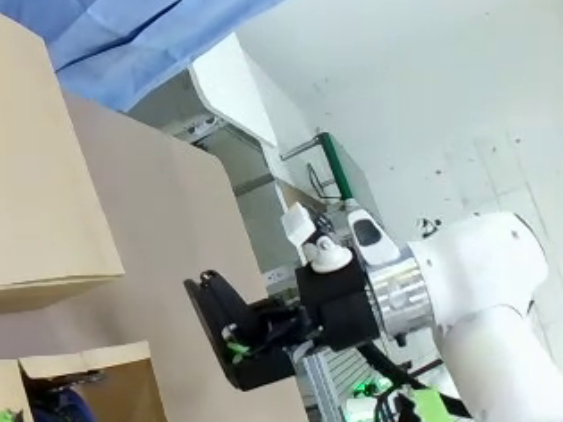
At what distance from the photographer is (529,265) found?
0.612 metres

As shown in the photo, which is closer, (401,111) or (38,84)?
(38,84)

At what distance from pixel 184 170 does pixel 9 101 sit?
58.3cm

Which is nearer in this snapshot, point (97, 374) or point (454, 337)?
point (97, 374)

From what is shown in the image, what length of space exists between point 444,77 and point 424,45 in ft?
0.711

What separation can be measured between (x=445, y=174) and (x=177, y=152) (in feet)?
8.750

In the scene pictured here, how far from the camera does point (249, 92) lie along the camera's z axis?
1.833 m

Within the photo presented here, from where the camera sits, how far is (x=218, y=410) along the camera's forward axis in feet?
2.759

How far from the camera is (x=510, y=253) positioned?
0.608 meters

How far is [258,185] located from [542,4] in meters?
2.197

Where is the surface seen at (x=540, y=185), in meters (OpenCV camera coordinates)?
(1.413, -0.152, 3.345)

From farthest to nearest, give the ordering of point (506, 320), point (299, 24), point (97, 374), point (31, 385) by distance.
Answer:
point (299, 24), point (506, 320), point (97, 374), point (31, 385)

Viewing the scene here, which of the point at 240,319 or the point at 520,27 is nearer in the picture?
the point at 240,319

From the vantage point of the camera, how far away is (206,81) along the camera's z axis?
4.905 feet

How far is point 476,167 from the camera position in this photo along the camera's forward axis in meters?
3.452

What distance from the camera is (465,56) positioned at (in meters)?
3.573

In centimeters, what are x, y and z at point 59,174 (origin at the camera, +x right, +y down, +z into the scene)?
(-17.7, -3.1, 50.0)

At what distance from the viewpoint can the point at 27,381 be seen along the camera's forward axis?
394mm

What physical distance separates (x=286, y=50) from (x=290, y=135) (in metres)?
1.004

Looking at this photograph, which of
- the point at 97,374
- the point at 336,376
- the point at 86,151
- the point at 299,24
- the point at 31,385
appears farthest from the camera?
the point at 299,24

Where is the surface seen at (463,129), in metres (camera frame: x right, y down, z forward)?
(1.019, -0.453, 3.505)

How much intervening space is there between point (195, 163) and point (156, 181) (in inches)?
7.47

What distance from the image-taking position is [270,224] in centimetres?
254.7
